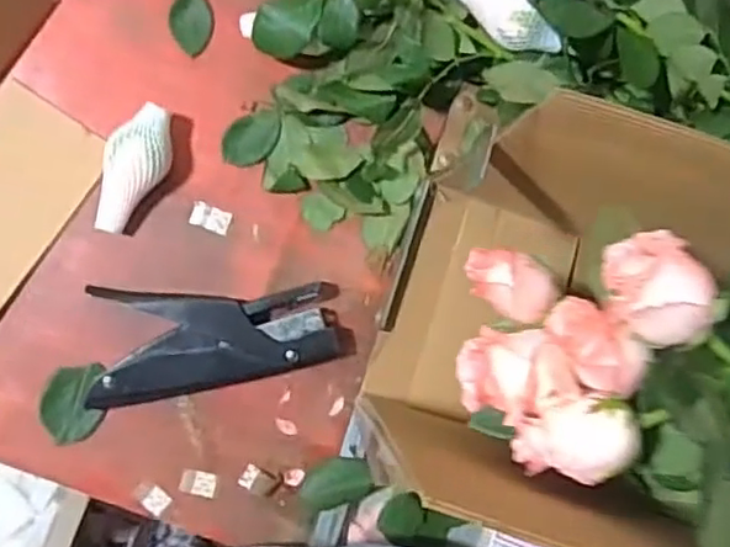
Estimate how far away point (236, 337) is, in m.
0.47
